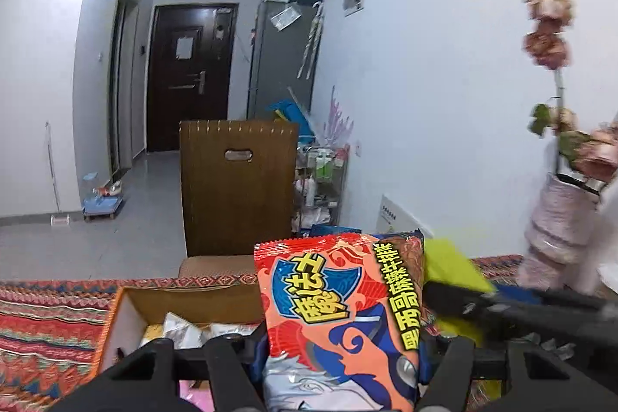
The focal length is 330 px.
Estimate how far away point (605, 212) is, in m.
0.52
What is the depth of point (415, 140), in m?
1.25
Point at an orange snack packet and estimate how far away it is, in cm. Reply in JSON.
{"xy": [340, 322], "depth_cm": 11.3}
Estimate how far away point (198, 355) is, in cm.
9.0
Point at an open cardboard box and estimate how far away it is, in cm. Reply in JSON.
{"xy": [127, 318], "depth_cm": 32.0}
